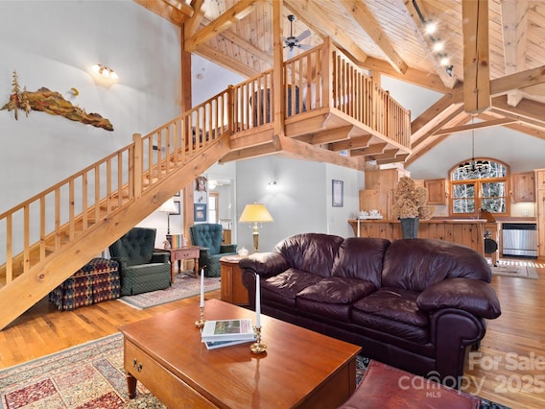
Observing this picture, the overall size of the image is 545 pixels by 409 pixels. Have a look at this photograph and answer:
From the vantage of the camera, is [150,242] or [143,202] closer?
[143,202]

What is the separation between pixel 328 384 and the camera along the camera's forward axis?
136 centimetres

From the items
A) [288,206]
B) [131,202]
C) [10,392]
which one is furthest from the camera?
[288,206]

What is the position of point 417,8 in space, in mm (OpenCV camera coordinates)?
(1638, -2222, 3377)

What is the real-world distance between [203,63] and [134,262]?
4.80 meters

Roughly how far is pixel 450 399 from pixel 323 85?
336 centimetres

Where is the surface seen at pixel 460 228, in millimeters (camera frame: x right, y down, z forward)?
(3637, 457, 5838)

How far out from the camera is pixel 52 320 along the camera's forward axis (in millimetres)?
3160

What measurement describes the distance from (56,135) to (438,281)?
509 centimetres

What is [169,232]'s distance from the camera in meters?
5.47

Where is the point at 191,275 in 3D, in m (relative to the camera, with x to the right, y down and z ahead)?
(-1.52, 1.32, 5.40)

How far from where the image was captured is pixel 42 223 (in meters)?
3.03

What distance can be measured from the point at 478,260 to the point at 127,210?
3.68m

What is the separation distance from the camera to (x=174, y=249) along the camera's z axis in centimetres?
488

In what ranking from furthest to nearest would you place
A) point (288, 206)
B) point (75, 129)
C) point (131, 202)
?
1. point (288, 206)
2. point (75, 129)
3. point (131, 202)

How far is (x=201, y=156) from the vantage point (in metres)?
4.45

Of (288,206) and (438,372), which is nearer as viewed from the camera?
(438,372)

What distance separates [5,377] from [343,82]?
460 centimetres

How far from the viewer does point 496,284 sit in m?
4.76

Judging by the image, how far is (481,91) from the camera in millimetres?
3104

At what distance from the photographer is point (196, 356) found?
149 centimetres

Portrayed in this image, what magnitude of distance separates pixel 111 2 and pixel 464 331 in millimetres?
6371
